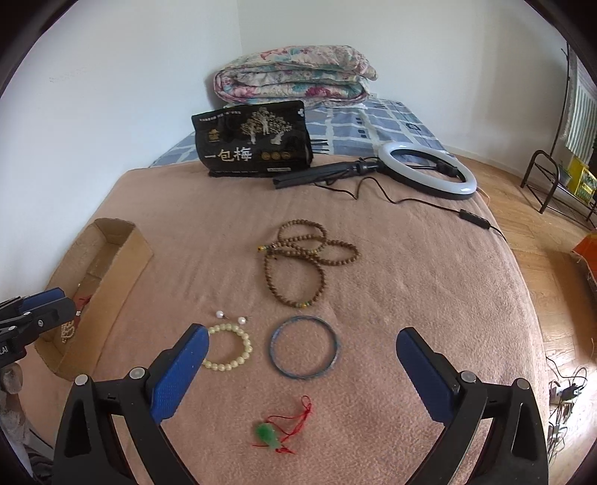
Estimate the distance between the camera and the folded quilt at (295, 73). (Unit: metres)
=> 0.785 meters.
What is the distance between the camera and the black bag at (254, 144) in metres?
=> 0.396 meters.
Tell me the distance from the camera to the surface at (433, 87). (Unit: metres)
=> 0.989 meters.
